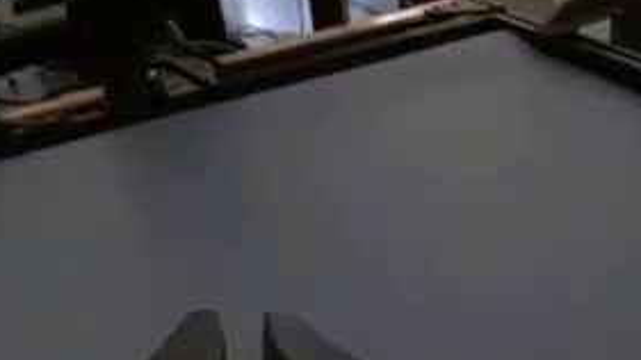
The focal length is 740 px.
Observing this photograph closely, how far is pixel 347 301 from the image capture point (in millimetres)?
394

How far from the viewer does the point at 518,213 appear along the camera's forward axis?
0.455m

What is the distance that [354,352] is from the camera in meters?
0.356

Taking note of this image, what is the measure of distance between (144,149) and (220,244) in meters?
0.215

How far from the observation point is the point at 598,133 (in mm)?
537

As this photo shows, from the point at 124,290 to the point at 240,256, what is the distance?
0.241 feet

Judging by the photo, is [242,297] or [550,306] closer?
[550,306]

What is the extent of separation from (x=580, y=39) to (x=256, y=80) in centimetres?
28.5

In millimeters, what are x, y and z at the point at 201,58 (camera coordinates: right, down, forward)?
(-122, -125, 758)

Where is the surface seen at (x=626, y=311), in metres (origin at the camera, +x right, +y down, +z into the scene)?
(0.134, 0.060, 0.363)

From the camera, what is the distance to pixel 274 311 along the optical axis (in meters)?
0.395

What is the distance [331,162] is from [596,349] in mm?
260

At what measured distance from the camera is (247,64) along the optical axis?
0.803m

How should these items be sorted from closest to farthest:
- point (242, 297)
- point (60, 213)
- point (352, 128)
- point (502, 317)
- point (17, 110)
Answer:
point (502, 317) → point (242, 297) → point (60, 213) → point (352, 128) → point (17, 110)

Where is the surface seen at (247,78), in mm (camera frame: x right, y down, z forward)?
(-75, -101, 745)

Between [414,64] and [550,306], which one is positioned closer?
[550,306]

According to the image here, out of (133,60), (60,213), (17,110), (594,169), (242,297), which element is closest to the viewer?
(242,297)

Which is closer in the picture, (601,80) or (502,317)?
(502,317)

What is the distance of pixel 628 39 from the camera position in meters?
0.716

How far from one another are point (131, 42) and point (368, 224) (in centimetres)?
34.9

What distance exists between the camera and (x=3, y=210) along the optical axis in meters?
0.576

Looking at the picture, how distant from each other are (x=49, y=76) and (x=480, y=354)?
0.851 metres

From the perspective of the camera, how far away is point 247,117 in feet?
2.237
